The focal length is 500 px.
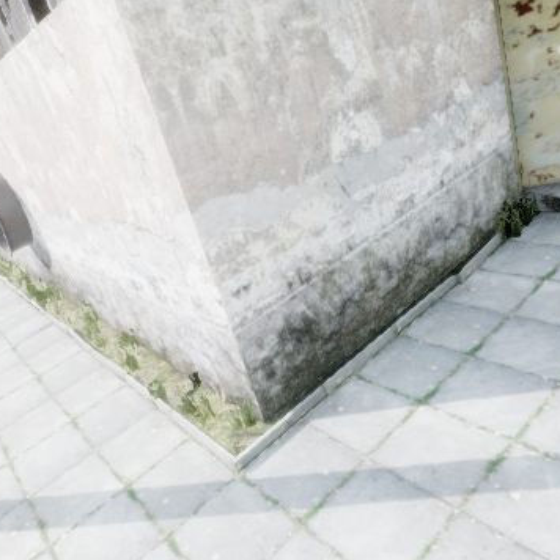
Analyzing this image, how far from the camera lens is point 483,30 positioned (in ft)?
27.1

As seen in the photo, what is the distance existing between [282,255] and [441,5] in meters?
4.55

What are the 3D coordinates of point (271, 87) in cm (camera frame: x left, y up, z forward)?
(12, 223, 566)

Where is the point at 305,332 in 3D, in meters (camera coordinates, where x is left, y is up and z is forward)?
(-0.28, -0.65, 6.69)

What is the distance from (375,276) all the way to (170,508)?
13.2 ft

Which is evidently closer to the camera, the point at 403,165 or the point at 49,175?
the point at 403,165

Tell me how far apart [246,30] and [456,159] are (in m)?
4.39

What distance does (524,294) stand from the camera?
761 centimetres

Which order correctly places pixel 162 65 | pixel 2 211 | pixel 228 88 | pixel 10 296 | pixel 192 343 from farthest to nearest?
1. pixel 10 296
2. pixel 2 211
3. pixel 192 343
4. pixel 228 88
5. pixel 162 65

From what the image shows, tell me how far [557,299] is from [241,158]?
4682 millimetres

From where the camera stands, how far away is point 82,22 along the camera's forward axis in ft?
16.1

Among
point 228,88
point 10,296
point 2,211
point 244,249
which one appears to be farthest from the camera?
point 10,296

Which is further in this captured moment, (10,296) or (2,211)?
(10,296)

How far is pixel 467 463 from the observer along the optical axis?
17.7 ft

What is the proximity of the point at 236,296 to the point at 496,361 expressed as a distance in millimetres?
3199

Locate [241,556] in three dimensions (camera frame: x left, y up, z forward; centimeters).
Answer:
(41, -257, 499)

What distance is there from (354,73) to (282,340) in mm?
3549

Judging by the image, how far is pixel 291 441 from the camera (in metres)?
6.14

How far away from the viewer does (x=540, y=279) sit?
25.8ft

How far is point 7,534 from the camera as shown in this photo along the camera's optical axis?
19.1ft

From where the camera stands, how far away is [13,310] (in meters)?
12.5

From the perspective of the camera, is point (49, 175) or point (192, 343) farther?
point (49, 175)

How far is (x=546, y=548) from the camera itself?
4.54m
